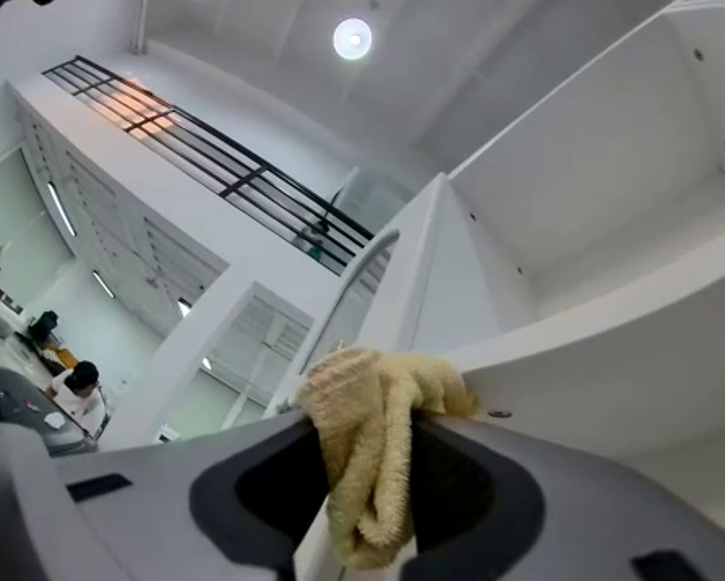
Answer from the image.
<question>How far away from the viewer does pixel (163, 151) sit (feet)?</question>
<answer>About 7.3 feet from the camera.</answer>
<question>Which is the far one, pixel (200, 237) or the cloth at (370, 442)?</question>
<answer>I think pixel (200, 237).</answer>
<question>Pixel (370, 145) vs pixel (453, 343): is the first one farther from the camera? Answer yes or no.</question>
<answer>Yes.</answer>
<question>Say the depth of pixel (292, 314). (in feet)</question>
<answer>Its depth is about 6.1 feet.</answer>
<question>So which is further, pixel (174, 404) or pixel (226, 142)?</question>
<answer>Probably pixel (226, 142).</answer>
